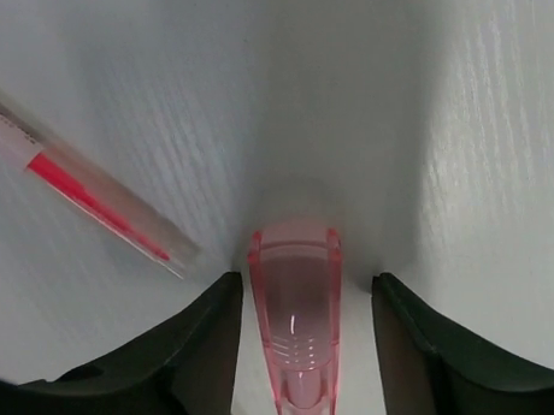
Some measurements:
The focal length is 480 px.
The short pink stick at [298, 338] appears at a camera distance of 5.7in.
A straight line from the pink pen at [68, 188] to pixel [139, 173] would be 0.8in long.
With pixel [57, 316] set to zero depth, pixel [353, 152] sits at -1.4in.
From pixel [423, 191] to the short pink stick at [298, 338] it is 2.3in.
